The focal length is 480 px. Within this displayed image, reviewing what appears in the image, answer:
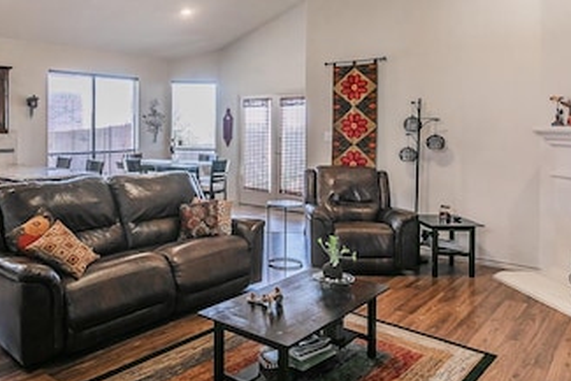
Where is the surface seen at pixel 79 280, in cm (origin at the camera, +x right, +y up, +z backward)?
(-130, -56, -297)

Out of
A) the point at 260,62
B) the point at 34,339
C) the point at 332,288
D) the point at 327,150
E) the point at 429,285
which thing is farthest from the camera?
the point at 260,62

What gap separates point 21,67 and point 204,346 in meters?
5.74

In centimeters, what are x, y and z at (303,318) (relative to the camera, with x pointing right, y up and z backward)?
(7, -67, -273)

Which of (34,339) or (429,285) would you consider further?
(429,285)

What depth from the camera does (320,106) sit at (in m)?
6.40

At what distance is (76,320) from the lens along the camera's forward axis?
2865mm

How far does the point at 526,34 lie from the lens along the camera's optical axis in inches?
201

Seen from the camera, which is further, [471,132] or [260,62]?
[260,62]

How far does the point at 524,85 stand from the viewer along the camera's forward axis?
519cm

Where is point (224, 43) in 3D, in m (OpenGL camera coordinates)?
(-1.19, 2.81, -8.87)

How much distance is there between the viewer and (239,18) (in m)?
7.94

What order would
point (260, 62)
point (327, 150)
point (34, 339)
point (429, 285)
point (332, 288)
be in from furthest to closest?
point (260, 62)
point (327, 150)
point (429, 285)
point (332, 288)
point (34, 339)

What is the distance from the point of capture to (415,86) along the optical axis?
5774 millimetres

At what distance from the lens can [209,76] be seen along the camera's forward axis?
30.2ft

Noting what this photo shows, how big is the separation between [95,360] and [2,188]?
4.44 feet

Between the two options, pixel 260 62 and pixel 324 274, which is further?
pixel 260 62

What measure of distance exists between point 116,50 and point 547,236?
6916 millimetres

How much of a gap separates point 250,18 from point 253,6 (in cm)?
43

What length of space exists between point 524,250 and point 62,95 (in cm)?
678

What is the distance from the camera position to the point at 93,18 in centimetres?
668

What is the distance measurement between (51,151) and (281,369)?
6.49m

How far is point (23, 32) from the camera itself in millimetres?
6473
